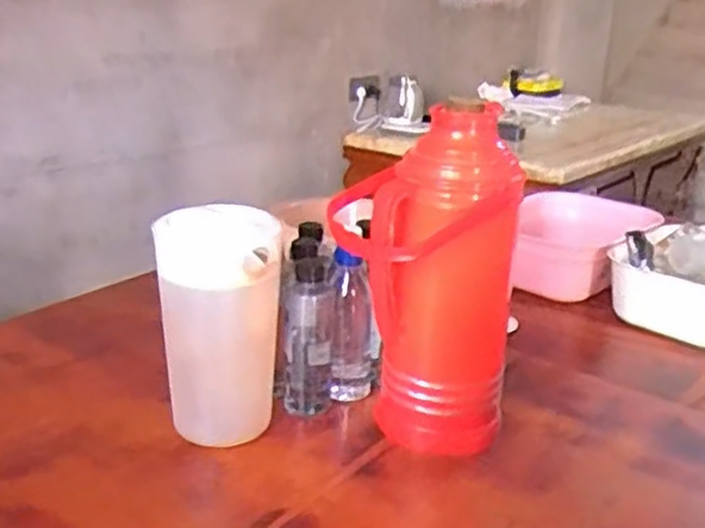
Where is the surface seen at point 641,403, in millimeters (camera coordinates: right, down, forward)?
(347, 168, 928)

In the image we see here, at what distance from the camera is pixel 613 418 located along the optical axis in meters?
0.882

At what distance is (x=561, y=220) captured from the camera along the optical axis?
1577 millimetres

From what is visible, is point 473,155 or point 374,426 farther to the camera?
point 374,426

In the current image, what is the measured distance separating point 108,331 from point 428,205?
592 mm

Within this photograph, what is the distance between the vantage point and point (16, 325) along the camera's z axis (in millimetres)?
1085

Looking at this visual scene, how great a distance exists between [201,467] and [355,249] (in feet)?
0.920

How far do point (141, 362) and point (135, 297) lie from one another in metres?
0.125

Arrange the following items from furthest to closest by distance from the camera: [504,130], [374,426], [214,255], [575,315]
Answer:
[504,130]
[575,315]
[374,426]
[214,255]

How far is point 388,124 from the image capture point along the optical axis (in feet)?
9.658

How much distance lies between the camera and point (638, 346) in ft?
3.678

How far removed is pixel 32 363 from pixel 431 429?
541mm

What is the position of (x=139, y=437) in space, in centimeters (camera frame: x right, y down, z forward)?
(-23.0, 18.8, 80.3)

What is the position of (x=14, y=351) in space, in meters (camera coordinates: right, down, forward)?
(-0.458, 0.119, 0.996)

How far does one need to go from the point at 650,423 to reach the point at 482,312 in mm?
246

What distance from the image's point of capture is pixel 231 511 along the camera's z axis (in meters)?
0.709

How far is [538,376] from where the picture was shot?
101.3 centimetres

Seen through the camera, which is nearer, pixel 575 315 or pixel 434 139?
pixel 434 139

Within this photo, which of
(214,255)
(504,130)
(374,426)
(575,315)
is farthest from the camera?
(504,130)

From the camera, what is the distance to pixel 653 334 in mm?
1152

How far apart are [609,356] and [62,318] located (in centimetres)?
80.9

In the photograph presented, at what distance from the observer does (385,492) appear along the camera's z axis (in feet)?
2.413

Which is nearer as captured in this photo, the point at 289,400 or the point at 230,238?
the point at 230,238
